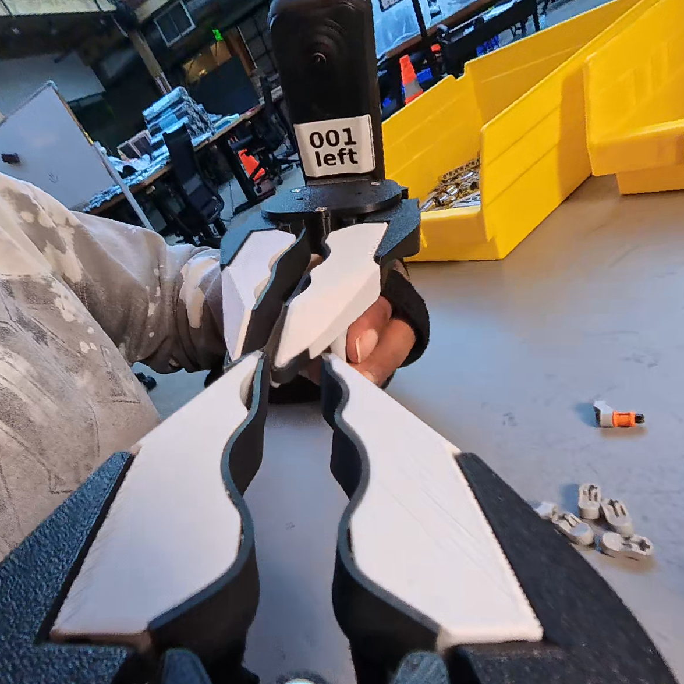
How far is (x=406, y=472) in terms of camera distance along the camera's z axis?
0.295 ft

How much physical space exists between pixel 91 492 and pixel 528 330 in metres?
0.288

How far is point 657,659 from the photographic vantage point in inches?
2.33

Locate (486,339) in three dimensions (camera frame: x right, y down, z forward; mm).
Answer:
(95, 1, 325)

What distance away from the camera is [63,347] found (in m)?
0.298

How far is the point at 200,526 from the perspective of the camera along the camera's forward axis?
0.074 m

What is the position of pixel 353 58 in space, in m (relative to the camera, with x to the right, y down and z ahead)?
(0.004, -0.122, 0.229)

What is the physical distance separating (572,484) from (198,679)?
197 millimetres

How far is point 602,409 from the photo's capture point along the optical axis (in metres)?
0.227

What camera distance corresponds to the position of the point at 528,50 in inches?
22.76

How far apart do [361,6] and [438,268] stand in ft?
0.846

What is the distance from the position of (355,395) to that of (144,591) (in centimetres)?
6.7

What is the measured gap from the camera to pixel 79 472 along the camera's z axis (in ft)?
0.865

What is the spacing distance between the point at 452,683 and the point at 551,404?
216mm

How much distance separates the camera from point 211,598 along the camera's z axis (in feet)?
0.202

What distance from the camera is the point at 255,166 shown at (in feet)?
17.139

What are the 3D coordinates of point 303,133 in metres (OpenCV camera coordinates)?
(-0.021, -0.104, 0.257)
